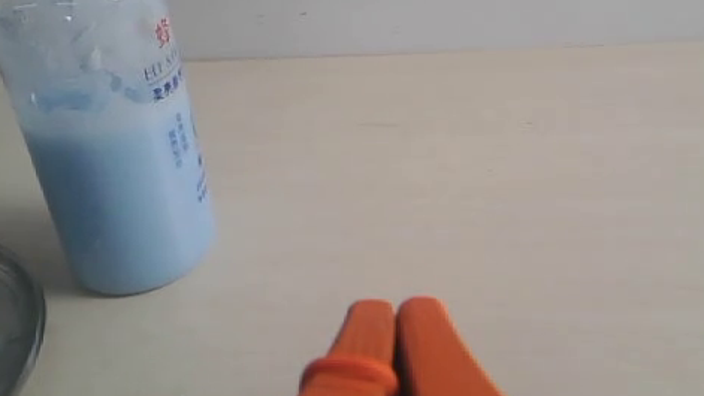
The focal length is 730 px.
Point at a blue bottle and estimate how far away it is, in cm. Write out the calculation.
Pixel: (75, 6)
Edges: (4, 78), (171, 26)
Span in the image = sqrt((171 - 4)^2 + (78 - 26)^2) = 175 px
Real span: about 8.4 cm
Distance = focal length * real span / span in the image = 730 * 8.4 / 175 = 35.0 cm
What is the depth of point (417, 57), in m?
0.70
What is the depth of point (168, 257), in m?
0.42
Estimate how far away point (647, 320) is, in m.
0.39
